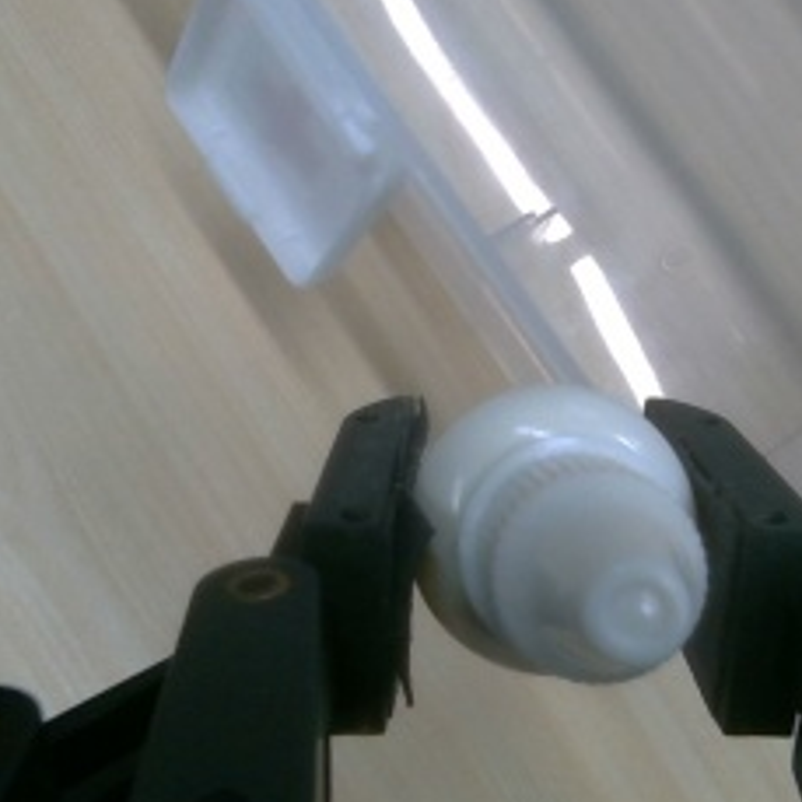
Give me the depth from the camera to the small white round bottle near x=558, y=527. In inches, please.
Close to 2.8 inches.
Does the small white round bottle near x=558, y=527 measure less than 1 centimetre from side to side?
No.
